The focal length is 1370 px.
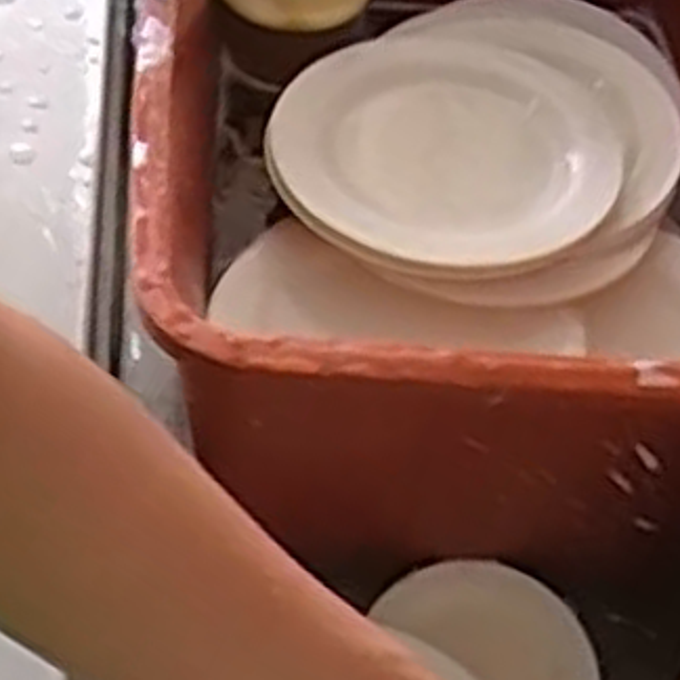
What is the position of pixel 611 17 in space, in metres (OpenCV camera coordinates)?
(0.207, -0.246, 1.045)

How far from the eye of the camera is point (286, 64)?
3.368 ft

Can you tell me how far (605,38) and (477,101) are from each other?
120 mm

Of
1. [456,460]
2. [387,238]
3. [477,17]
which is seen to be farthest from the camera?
[477,17]

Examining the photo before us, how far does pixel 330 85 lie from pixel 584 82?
0.185 metres

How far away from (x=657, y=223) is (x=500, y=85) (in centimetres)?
16.4

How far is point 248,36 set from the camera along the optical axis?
1.026 m

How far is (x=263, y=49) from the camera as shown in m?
1.027

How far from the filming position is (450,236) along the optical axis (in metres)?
0.906

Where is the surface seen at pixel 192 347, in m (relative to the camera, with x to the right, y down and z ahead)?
(-0.074, 0.003, 0.680)

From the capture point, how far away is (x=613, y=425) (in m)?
0.673

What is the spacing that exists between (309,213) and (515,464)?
0.253 metres

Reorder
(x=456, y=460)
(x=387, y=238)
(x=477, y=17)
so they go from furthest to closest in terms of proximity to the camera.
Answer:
(x=477, y=17) → (x=387, y=238) → (x=456, y=460)

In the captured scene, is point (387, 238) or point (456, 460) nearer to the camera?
point (456, 460)

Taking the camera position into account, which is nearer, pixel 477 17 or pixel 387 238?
pixel 387 238

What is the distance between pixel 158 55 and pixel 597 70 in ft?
1.171

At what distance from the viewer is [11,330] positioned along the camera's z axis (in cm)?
45.6

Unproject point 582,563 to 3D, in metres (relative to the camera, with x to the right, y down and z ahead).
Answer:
(0.148, 0.136, 0.872)

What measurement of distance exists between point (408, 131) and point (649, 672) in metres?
0.386

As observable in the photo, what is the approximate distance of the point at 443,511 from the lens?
0.814 m

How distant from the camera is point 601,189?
924 millimetres

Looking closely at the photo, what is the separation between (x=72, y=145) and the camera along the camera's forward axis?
88.0 centimetres
